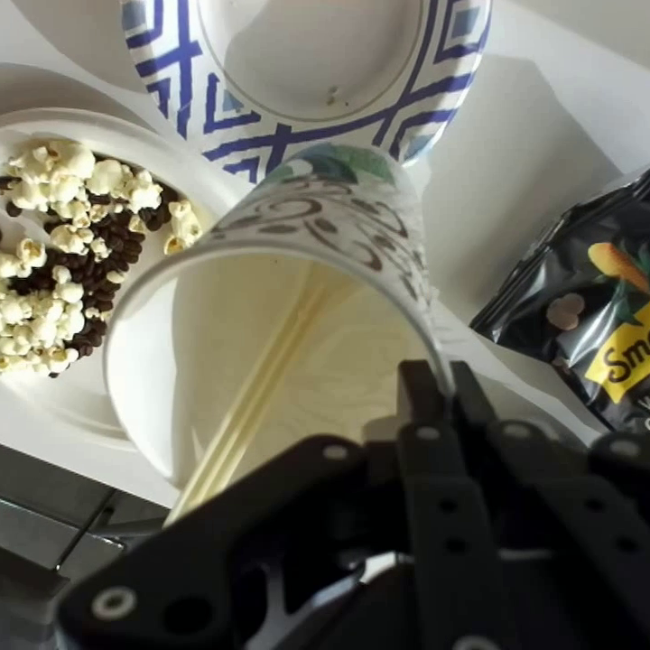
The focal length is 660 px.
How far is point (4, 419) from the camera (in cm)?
47.6
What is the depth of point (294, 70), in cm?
30.8
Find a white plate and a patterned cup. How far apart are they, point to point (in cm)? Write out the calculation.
White plate: at (274, 75), depth: about 31.0 cm
Patterned cup: at (266, 328), depth: about 20.0 cm
Offset in the image plane: about 11.9 cm
Depth offset = 31.0 - 20.0 = 11.0 cm
Distance = sqrt(offset in the image plane^2 + depth offset^2) = sqrt(11.9^2 + 11.0^2) = 16.2 cm
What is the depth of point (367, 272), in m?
0.148
